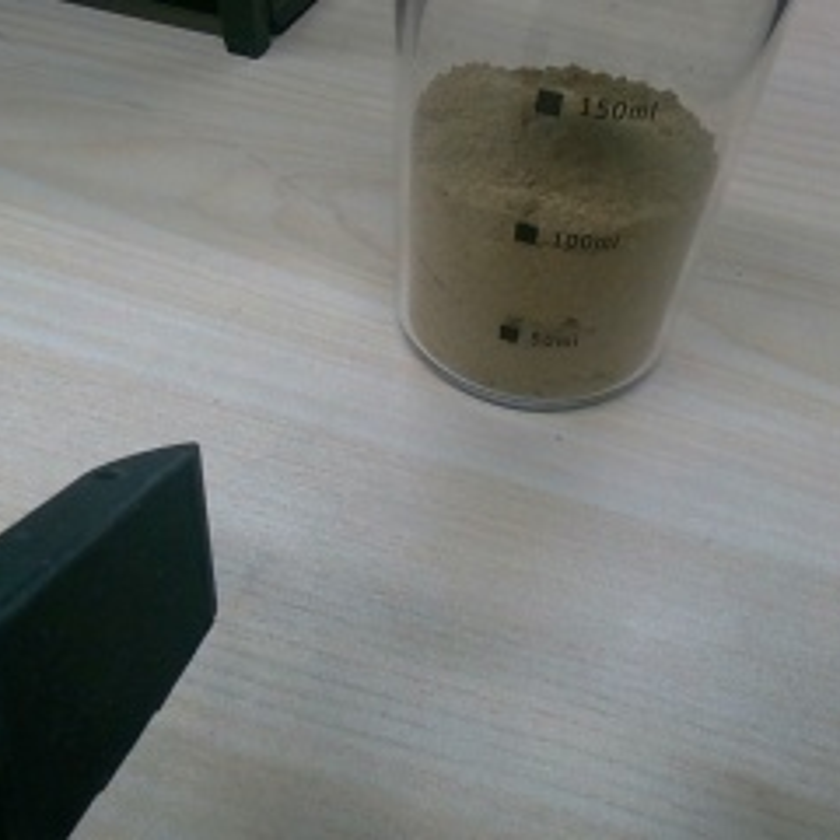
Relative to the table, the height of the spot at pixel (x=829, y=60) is zero centimetres.
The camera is eleven centimetres above the table.
